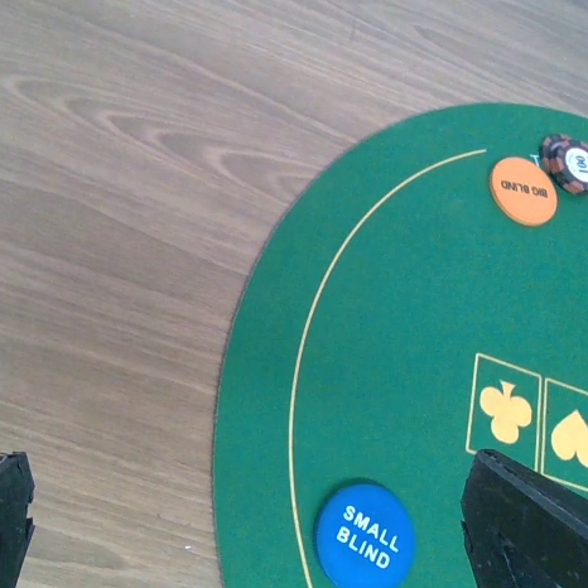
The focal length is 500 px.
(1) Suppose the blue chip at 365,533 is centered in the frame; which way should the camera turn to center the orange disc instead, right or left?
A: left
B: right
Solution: B
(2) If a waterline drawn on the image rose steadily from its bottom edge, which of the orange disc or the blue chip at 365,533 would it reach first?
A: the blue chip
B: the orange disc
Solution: A
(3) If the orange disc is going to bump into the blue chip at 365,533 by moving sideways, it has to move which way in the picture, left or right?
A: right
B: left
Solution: B
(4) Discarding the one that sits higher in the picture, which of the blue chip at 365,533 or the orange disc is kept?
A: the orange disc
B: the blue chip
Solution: B
